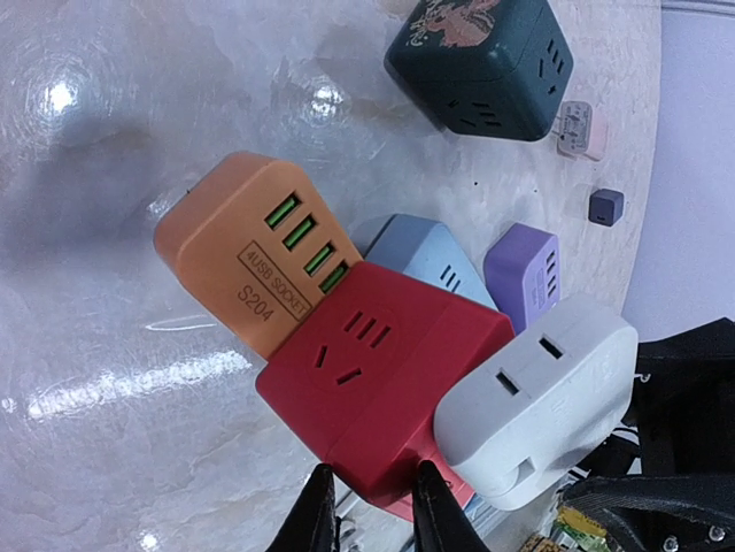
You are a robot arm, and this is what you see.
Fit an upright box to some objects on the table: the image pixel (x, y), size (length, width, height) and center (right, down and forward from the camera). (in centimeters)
orange USB socket cube: [254, 242]; [4.9, 4.7, 3.3]; [-3.9, -1.1, 12.8] cm

